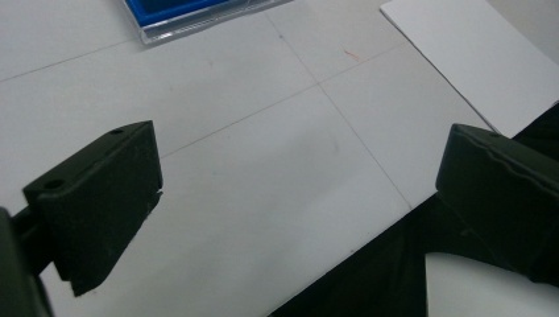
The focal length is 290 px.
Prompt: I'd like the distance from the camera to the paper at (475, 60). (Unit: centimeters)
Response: 24.1

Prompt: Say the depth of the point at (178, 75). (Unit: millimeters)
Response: 195

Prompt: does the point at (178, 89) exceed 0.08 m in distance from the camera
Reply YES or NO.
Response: YES

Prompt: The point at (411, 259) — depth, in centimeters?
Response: 16.9

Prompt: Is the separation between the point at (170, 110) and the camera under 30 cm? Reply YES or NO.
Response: YES

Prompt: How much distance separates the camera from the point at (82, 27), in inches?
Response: 7.9

